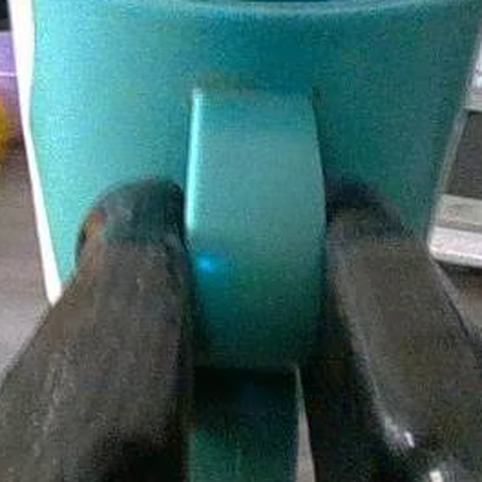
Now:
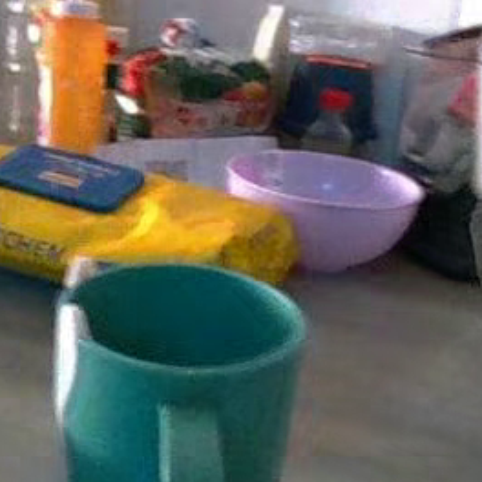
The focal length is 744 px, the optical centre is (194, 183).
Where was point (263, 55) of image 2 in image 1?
out of view
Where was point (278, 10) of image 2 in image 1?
out of view
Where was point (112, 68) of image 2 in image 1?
out of view
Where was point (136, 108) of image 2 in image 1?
out of view
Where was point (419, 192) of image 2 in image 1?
hidden
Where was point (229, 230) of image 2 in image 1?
out of view
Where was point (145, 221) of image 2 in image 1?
out of view
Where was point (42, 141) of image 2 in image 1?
out of view
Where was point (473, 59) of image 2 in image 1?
out of view
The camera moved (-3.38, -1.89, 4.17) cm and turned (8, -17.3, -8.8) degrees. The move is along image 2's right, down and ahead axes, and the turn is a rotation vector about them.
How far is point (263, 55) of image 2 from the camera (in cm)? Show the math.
In image 1: out of view, so can't triangulate
Estimated depth ≈ 66.8 cm
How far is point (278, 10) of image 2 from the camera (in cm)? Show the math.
In image 1: out of view, so can't triangulate
Estimated depth ≈ 66.8 cm
